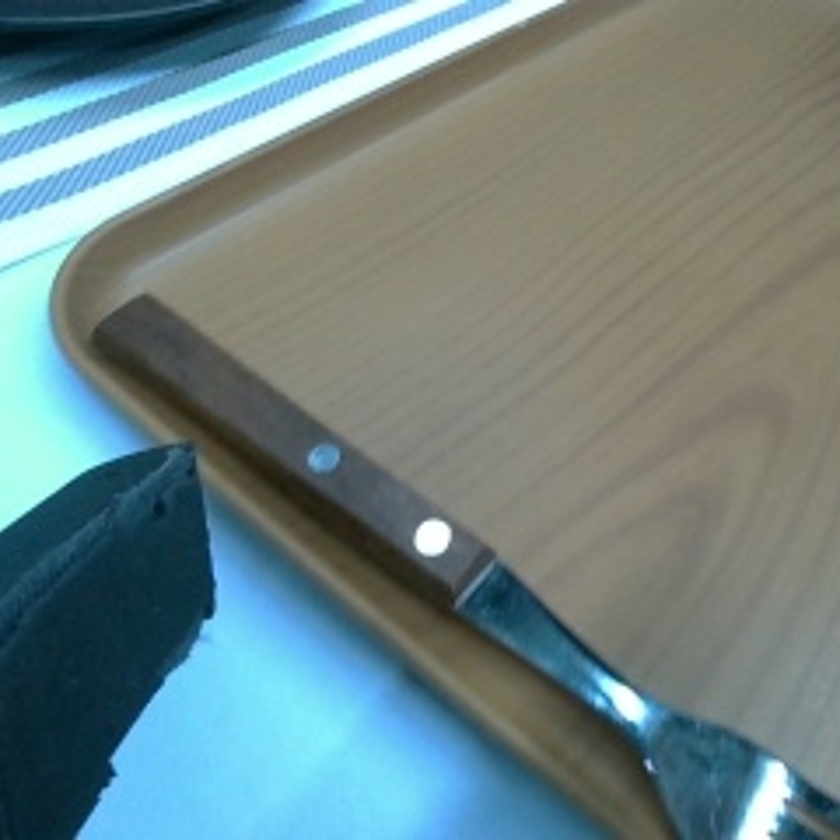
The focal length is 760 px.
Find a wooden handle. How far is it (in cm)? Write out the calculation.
Location: (344, 488)
Edges: (269, 478), (313, 419)
Size in the image = √((313 − 269)² + (478 − 419)²) = 74 px
Physical size ≈ 1.5 cm
Distance = focal length × physical size / size in the image = 760 × 1.5 / 74 = 15.4 cm
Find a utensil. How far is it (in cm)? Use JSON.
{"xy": [736, 796], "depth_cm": 12.8}
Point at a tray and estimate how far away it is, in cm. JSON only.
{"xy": [726, 253], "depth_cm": 22.5}
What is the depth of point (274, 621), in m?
0.140
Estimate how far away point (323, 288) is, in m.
0.190
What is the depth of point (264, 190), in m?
0.204
